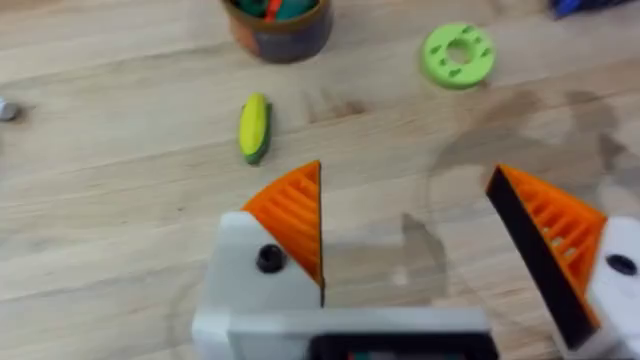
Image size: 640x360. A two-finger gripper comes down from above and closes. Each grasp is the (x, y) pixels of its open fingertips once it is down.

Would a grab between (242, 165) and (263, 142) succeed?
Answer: No

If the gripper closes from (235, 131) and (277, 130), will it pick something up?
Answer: Yes

